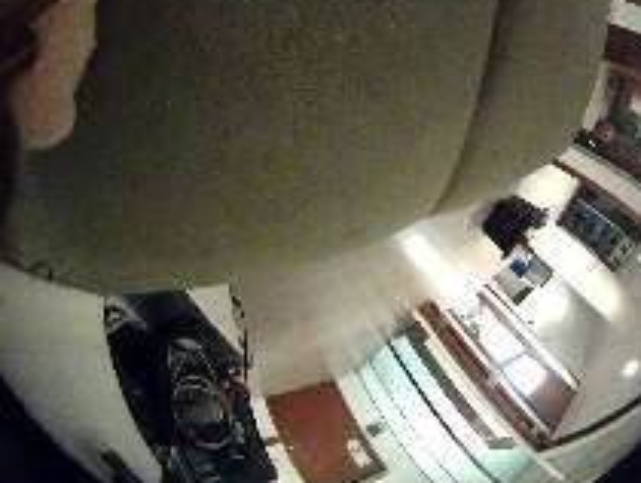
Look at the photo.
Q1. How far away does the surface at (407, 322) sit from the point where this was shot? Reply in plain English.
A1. Roughly 2.593 meters.

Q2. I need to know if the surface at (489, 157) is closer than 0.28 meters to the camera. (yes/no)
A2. yes

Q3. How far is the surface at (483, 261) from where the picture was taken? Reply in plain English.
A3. About 2.314 meters from the camera.

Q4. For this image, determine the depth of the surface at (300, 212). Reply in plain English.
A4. Maybe 0.141 meters.

